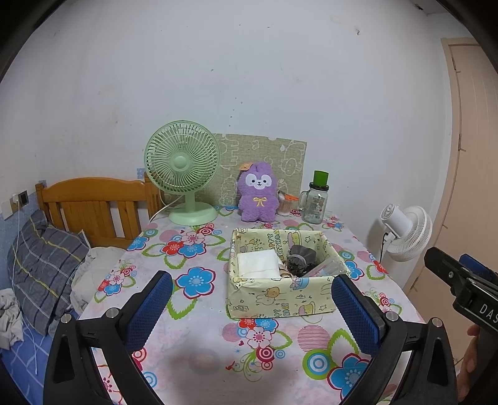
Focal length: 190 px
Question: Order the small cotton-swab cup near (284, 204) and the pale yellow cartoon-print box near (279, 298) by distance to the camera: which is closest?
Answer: The pale yellow cartoon-print box

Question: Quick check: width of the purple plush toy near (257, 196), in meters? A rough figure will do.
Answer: 0.13m

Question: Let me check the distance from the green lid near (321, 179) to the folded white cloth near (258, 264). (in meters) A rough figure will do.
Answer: 0.43m

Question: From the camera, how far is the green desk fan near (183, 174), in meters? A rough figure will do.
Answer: 0.49m

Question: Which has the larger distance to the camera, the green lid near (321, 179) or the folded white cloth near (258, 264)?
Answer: The green lid

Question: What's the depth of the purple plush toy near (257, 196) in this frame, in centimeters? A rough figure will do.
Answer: 64cm

